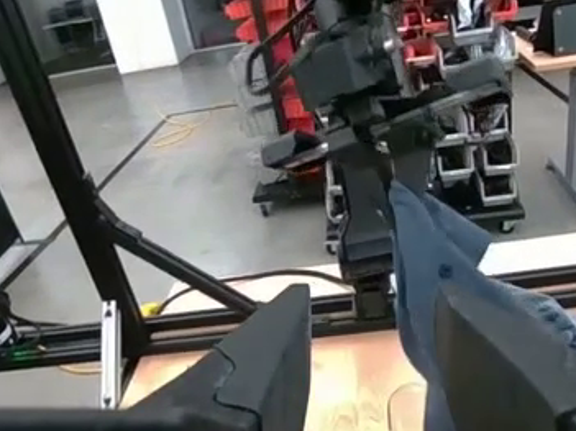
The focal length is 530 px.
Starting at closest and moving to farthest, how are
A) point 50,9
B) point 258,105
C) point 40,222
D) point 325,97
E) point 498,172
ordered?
point 325,97
point 498,172
point 258,105
point 40,222
point 50,9

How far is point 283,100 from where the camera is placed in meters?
2.75

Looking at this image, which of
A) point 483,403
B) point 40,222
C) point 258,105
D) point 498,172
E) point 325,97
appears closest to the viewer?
point 483,403

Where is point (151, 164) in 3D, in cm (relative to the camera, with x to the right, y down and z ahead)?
(-102.5, -38.7, 407.6)

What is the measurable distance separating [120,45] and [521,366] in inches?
247.09

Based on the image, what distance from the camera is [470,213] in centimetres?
236.2

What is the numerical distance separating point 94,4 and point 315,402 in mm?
5908

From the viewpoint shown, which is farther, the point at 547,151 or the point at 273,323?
the point at 547,151

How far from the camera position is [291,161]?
1.326ft

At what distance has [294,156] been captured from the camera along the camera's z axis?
0.40 m

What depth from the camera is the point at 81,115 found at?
530.8 centimetres

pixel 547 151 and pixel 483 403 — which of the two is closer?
pixel 483 403

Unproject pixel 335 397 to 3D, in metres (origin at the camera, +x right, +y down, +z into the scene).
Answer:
(0.061, 0.231, 0.671)

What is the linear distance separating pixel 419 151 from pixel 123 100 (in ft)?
18.60

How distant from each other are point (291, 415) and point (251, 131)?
10.037ft

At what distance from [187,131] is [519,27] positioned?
9.687 feet

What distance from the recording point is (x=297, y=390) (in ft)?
0.28

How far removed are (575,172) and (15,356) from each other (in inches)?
98.25

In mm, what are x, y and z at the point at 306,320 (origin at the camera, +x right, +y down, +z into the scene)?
(3, 17, 88)

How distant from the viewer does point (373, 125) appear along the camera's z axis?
0.36 m

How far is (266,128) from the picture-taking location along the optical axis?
3.00m

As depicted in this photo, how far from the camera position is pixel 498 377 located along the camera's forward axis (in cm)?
7.2

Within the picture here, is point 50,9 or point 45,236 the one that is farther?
point 50,9
